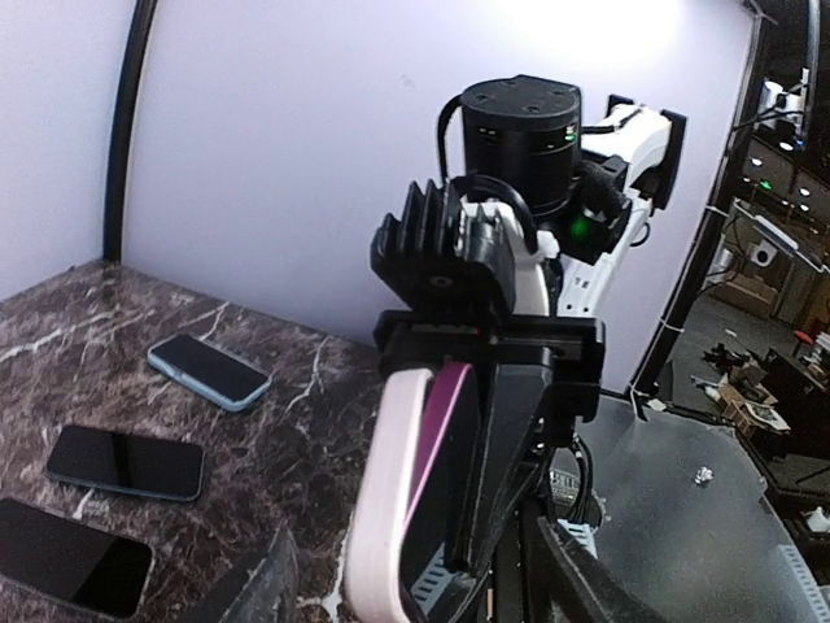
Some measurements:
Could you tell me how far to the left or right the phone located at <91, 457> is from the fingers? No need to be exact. 28 cm left
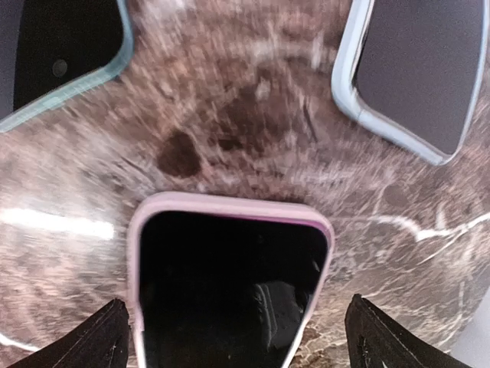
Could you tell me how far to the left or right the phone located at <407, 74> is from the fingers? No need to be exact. 7 cm right
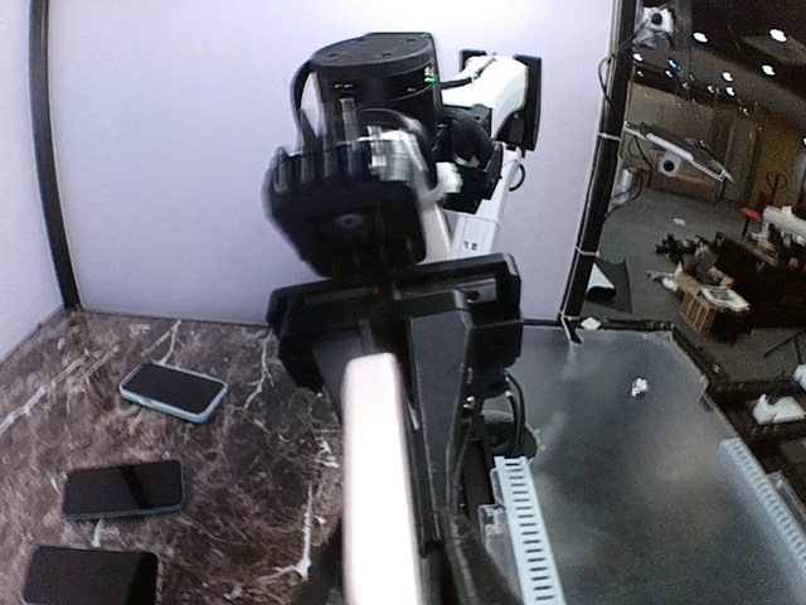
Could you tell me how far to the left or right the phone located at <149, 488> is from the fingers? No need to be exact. 27 cm left
